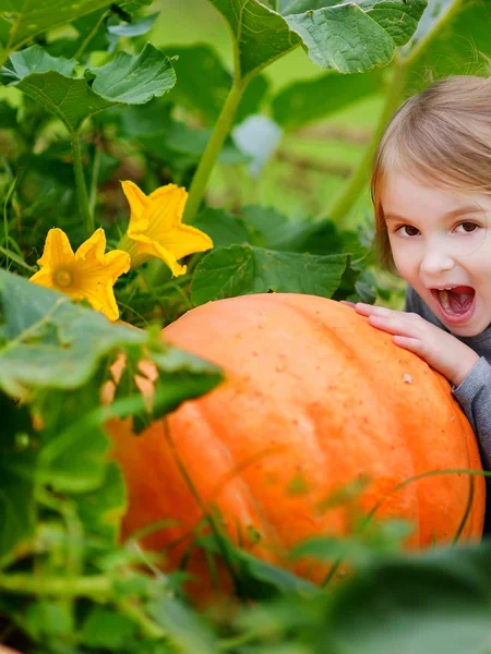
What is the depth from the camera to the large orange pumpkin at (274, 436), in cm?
132.1
